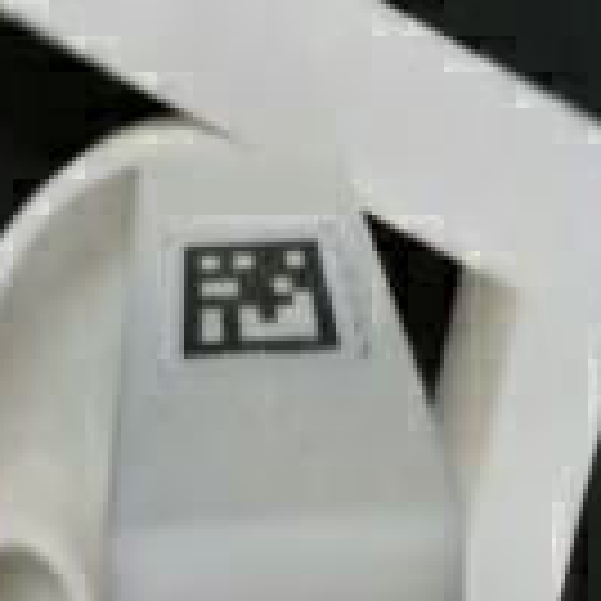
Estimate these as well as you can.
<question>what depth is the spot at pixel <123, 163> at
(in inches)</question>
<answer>Estimated at 5.1 in.</answer>
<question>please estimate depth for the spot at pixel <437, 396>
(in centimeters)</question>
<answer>Roughly 16.3 cm.</answer>
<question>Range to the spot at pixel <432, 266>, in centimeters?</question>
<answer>Roughly 16.3 cm.</answer>
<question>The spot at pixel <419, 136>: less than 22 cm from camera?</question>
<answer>yes</answer>
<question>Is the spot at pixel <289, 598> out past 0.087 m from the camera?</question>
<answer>no</answer>
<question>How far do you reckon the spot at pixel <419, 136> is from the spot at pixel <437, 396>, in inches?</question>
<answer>approx 1.8 in</answer>
